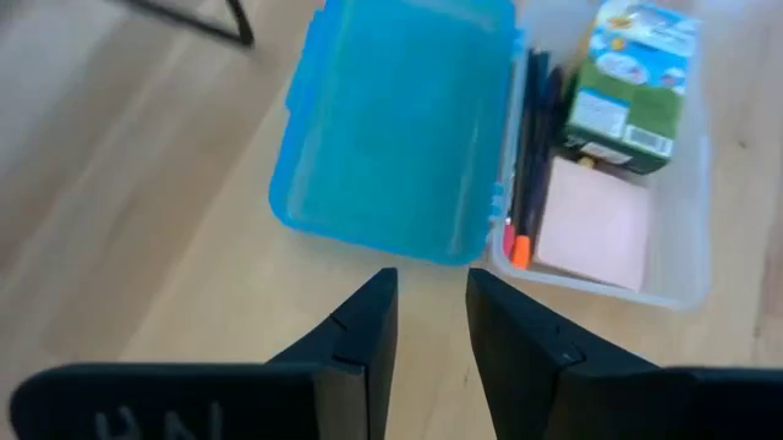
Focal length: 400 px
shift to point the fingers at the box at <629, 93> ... 148 millimetres right / 48 millimetres up
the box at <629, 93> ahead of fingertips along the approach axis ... 184 millimetres
